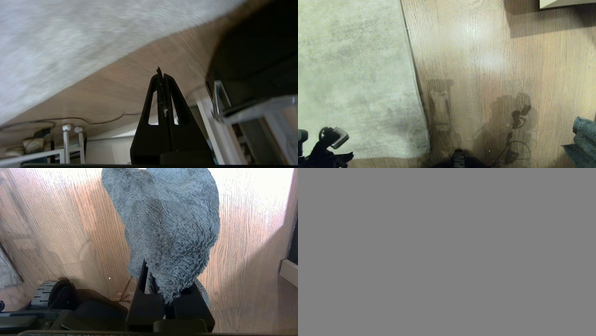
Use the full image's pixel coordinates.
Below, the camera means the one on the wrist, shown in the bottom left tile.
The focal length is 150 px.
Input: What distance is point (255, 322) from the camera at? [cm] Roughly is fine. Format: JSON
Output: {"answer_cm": 63}
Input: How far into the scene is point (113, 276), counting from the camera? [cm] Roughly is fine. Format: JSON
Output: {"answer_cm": 53}
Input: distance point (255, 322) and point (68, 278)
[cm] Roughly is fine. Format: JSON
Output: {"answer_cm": 76}
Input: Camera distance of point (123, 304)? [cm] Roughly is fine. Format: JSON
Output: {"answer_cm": 57}
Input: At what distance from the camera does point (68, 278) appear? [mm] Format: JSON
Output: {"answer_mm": 528}
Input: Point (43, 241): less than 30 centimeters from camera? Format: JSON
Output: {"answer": false}
